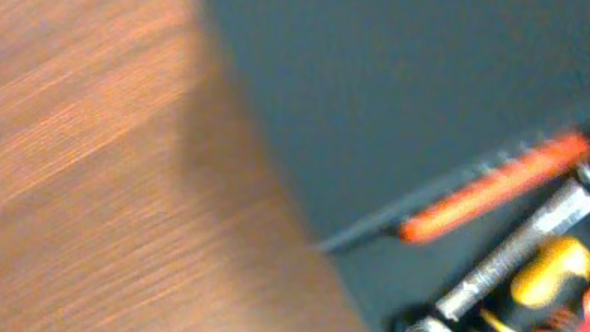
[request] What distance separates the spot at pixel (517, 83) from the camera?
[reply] 9.1 inches
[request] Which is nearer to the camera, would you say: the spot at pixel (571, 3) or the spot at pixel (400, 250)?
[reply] the spot at pixel (571, 3)
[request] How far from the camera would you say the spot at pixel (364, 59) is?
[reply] 10.2 inches
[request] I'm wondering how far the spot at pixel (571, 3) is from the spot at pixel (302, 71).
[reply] 5.3 inches
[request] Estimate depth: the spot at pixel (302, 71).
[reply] 10.4 inches
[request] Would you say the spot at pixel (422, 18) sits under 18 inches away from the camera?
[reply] yes
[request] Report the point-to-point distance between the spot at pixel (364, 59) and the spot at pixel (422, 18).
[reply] 1.5 inches
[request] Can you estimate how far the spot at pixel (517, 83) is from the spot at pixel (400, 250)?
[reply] 4.8 inches
